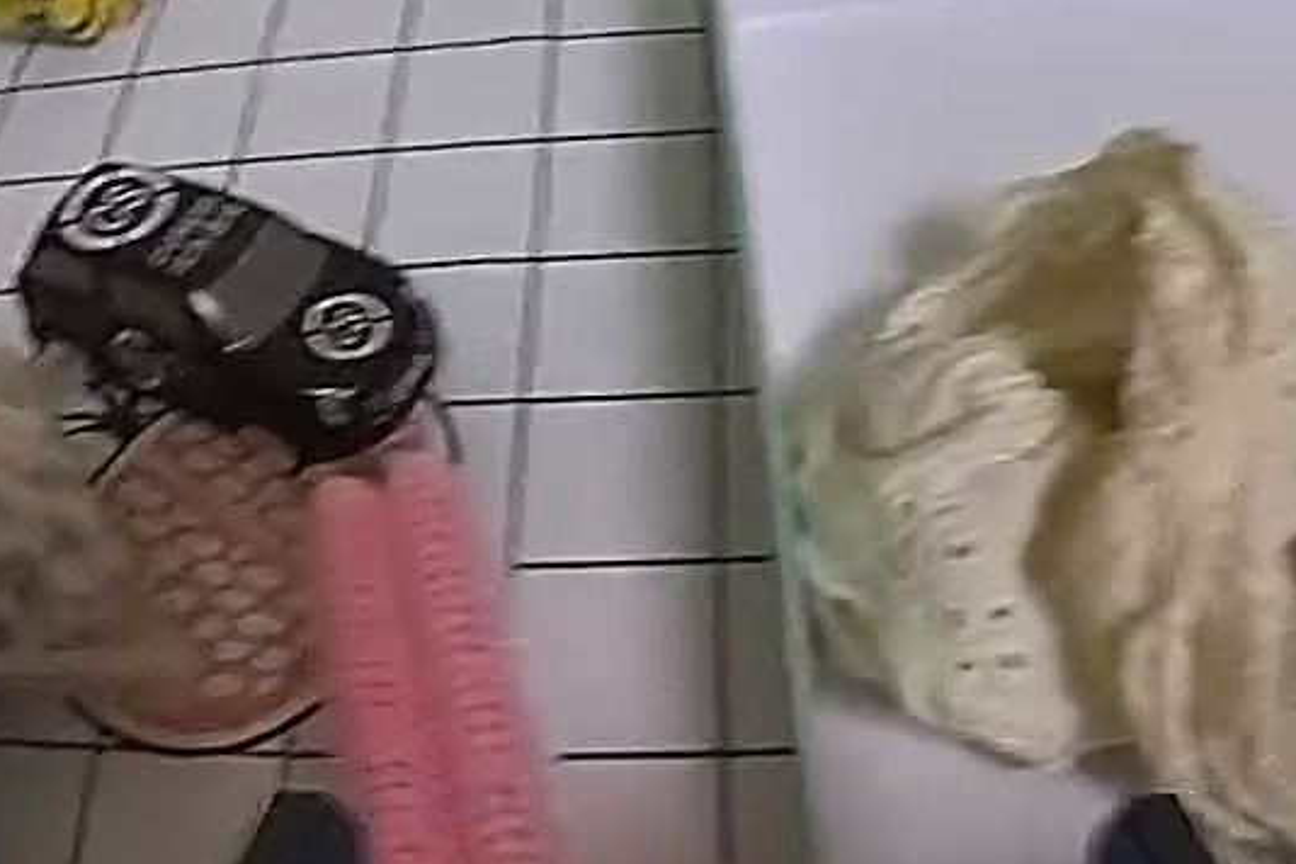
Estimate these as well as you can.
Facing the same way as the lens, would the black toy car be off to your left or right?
left
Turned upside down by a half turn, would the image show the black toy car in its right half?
yes
